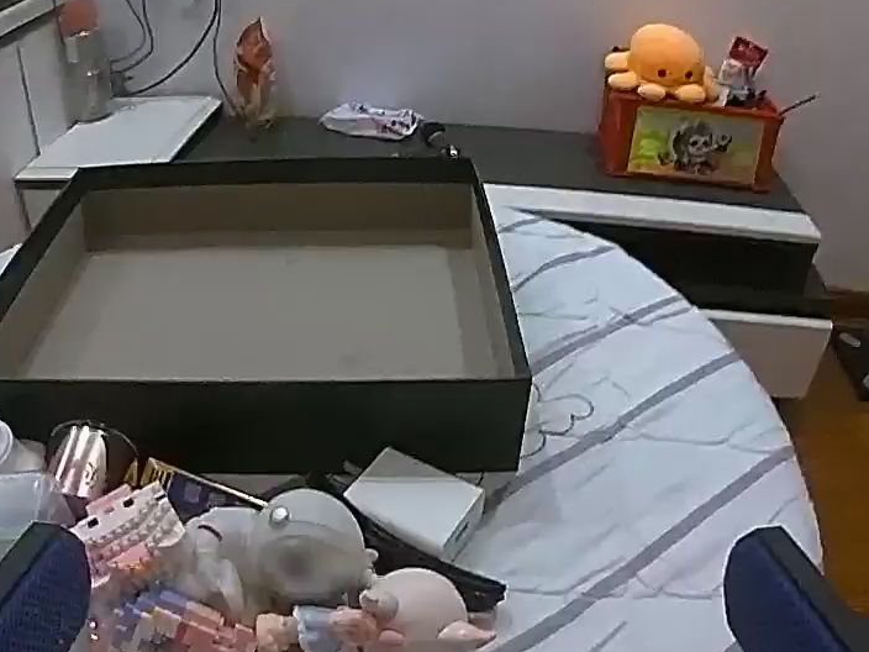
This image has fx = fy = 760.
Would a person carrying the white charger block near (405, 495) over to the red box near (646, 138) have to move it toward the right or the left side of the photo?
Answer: right
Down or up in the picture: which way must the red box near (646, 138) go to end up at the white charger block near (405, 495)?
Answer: down
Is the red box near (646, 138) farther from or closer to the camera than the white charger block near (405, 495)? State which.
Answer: farther
